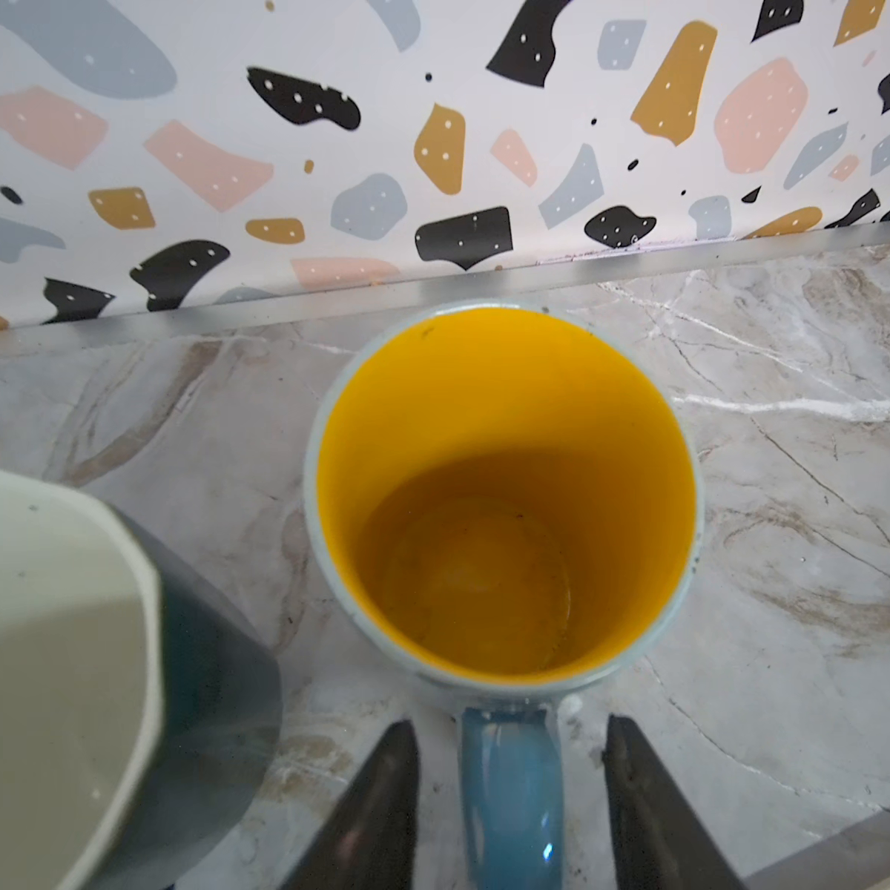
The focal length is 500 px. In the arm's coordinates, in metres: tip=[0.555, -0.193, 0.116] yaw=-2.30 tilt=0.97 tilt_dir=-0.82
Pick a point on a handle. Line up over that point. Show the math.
Handle: at (512, 783)
Going straight down, the gripper lands at: (512, 757)
Error right in the picture ≈ 0.000 m
Error up in the picture ≈ -0.004 m
Picture right, in the arm's axes = (cos(yaw), sin(yaw)) = (cos(-2.30), sin(-2.30)) = (-0.666, -0.746)
Picture up, in the arm's axes = (-sin(yaw), cos(yaw)) = (0.746, -0.666)
Move = error right × picture right + error up × picture up = 0.000 × (-0.666, -0.746) + (-0.004) × (0.746, -0.666) = (-0.003, 0.003) m
Goal = tip + move = (0.555, -0.193) + (-0.003, 0.003) = (0.552, -0.190) m
Length of the move = √((-0.003)² + 0.003²) = 0.004 m
Lined up already (within 0.02 m)? 0.004 < 0.02, so yes
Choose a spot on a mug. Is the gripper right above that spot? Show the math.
Mug: at (33, 591)
Going straight down, the gripper lands at: (512, 757)
Error right in the picture ≈ -0.108 m
Error up in the picture ≈ 0.032 m
Picture right, in the arm's axes = (cos(yaw), sin(yaw)) = (cos(-2.30), sin(-2.30)) = (-0.666, -0.746)
Picture up, in the arm's axes = (-sin(yaw), cos(yaw)) = (0.746, -0.666)
Move = error right × picture right + error up × picture up = -0.108 × (-0.666, -0.746) + 0.032 × (0.746, -0.666) = (0.096, 0.059) m
Goal = tip + move = (0.555, -0.193) + (0.096, 0.059) = (0.651, -0.134) m
Length of the move = √(0.096² + 0.059²) = 0.113 m
Lined up (within 0.02 m)? 0.113 ≥ 0.02, so no
